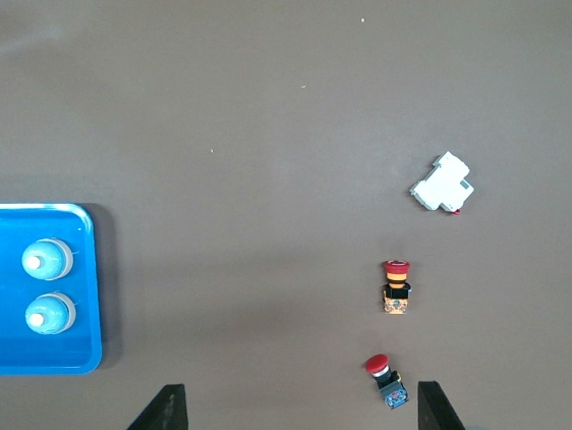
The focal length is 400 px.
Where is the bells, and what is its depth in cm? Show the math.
Pixel: (47, 260)
Endpoints: (47, 238), (47, 280)
Apparent size = 280 - 238 = 42 px
Physical size ≈ 6.3 cm
Distance = focal length × physical size / apparent size = 400 × 6.3 / 42 = 60.0 cm
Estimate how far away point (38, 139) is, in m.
0.59
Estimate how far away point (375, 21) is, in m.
0.57
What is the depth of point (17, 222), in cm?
60.7
